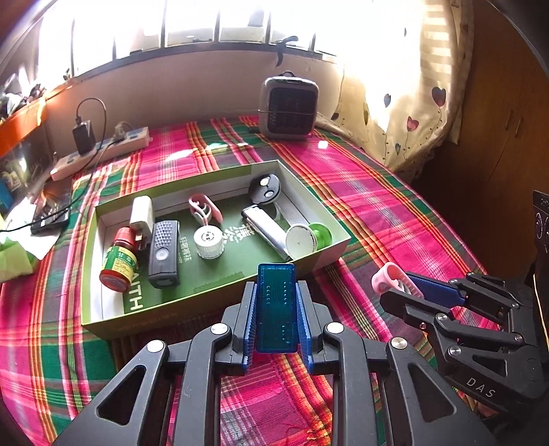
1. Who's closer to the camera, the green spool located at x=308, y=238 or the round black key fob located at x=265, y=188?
the green spool
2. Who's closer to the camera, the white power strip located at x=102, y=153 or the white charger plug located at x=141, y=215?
the white charger plug
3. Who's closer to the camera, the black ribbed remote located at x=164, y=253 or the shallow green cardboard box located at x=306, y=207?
the black ribbed remote
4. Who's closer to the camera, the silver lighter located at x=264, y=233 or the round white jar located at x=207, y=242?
the round white jar
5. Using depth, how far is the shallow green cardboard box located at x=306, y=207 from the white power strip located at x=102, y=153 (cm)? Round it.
39 cm
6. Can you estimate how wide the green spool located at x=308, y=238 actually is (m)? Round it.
0.03 m
